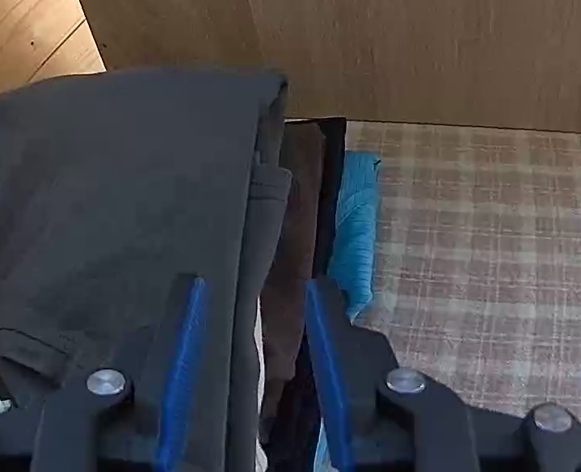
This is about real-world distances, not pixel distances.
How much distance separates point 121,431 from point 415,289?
264mm

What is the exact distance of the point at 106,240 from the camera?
220 mm

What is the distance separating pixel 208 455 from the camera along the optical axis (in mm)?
187

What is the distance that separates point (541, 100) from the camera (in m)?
0.349

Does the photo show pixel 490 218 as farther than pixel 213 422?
Yes

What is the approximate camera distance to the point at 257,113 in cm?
24.6

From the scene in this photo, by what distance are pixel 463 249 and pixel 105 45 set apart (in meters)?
0.357

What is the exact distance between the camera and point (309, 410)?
0.259 metres

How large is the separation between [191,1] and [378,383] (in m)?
0.364

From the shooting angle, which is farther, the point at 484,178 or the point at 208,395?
the point at 484,178

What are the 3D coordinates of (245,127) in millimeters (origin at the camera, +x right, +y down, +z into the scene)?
(-22, -54, 242)

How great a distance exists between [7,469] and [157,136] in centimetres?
20.0

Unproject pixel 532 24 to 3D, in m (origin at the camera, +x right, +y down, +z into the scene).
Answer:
(0.178, -0.144, 0.305)

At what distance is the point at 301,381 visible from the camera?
10.21 inches

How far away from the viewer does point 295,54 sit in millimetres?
378

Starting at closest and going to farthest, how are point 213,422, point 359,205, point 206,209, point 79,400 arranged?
point 79,400
point 213,422
point 206,209
point 359,205

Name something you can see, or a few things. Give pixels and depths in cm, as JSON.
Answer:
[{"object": "checked bedspread", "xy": [576, 307], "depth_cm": 28.2}, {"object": "blue garment", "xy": [358, 226], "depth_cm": 31.7}]

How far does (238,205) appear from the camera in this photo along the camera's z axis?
0.733 feet
